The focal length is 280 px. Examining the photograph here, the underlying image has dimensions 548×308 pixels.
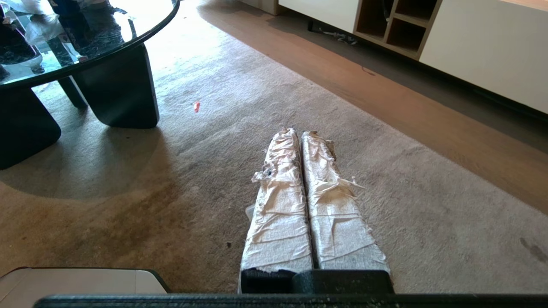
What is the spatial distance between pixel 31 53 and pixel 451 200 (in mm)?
1200

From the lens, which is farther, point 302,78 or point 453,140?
point 302,78

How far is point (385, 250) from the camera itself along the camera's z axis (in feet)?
2.48

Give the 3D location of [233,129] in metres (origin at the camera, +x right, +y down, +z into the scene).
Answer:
(-0.162, -0.101, 1.083)

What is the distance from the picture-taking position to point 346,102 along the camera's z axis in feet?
3.99

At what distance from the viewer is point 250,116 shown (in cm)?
113.8

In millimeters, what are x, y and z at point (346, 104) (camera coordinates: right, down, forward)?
(316, -223, 1205)

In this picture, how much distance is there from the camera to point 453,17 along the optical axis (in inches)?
42.01

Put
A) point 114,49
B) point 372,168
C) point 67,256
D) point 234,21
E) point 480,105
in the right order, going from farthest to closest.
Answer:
point 234,21 → point 480,105 → point 372,168 → point 67,256 → point 114,49

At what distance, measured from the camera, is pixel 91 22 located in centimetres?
74.2

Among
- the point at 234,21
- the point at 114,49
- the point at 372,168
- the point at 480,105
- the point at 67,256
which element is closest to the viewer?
the point at 114,49

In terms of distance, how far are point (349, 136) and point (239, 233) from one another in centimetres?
56.4

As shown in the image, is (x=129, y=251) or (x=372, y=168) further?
(x=372, y=168)

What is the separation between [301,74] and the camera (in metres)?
1.37

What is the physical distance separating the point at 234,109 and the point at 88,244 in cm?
69.7

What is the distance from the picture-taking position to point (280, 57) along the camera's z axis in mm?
1484

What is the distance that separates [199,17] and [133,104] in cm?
112.0

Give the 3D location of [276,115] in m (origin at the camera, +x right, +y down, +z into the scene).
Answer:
(0.006, -0.166, 1.148)

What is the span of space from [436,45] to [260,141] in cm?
86.5

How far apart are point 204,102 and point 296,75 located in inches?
18.61

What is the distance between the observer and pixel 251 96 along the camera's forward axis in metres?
1.24

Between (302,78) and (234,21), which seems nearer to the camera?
(302,78)

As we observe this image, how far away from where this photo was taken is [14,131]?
915 millimetres
